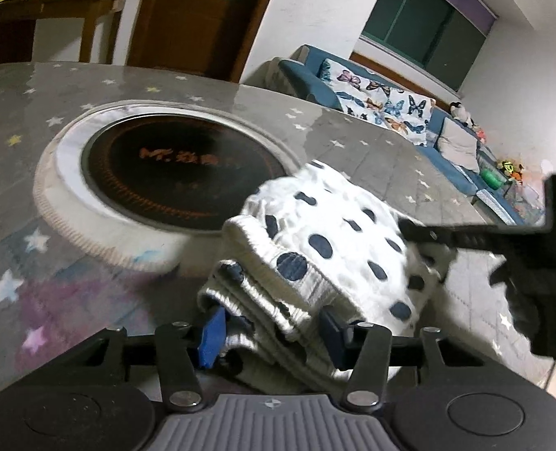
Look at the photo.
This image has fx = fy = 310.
What's farther from the viewpoint: the spot at pixel (307, 149) or the spot at pixel (411, 129)? Answer: I'd go with the spot at pixel (411, 129).
How far is the spot at pixel (202, 23) from me, looking through this camera, in m? Answer: Estimated at 1.91 m.
i need the depth for the spot at pixel (275, 405)
I need it in m. Answer: Looks like 0.06 m.
In three-dimensional space, how far apart are the spot at pixel (307, 149) and the spot at pixel (209, 63), in m? Answer: Somewhere around 2.17 m.
Which is the more distant of the spot at pixel (468, 165) and the spot at pixel (496, 213)? Answer: The spot at pixel (468, 165) is further.
